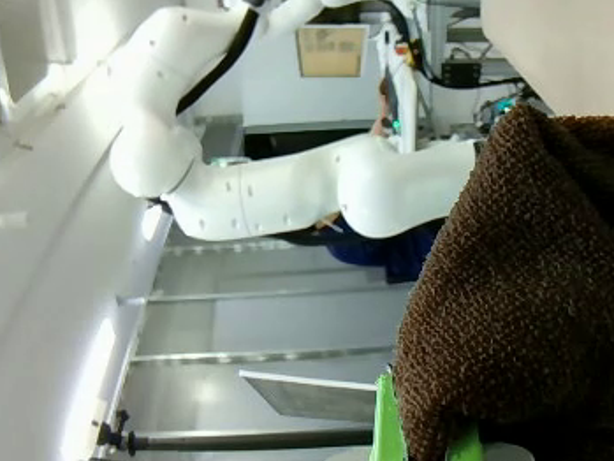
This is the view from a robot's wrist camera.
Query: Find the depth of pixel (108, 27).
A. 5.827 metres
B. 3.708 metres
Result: B.
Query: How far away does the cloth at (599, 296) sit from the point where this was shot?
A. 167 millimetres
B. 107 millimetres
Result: B.
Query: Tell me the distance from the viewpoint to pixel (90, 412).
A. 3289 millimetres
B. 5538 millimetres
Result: A.
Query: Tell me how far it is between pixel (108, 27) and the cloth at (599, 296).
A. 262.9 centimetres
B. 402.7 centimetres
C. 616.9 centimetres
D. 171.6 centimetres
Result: B.
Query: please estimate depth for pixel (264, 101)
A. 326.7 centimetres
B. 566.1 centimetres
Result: B.
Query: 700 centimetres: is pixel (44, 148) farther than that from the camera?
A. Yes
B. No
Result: B.
